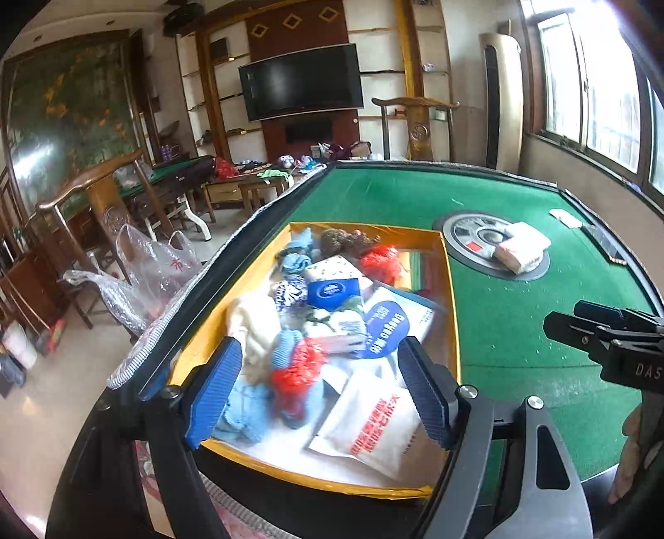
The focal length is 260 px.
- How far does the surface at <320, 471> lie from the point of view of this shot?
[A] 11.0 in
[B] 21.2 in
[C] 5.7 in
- C
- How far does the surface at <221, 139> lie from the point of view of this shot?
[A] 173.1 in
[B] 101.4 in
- B
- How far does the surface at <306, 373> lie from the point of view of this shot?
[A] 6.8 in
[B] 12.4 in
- A
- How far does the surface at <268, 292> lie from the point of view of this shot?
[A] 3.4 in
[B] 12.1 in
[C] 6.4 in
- B
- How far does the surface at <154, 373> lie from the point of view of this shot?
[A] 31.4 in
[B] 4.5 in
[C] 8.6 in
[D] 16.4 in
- C
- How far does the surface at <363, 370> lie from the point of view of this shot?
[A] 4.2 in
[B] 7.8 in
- B
